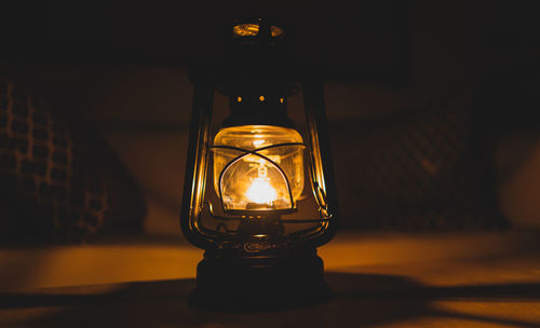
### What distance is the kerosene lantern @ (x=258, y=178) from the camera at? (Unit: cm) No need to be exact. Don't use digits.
Forty-nine centimetres.

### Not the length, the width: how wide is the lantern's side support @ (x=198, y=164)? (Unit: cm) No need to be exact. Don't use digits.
Two centimetres.

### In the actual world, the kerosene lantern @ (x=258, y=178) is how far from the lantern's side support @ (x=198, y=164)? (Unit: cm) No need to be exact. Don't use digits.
Six centimetres.

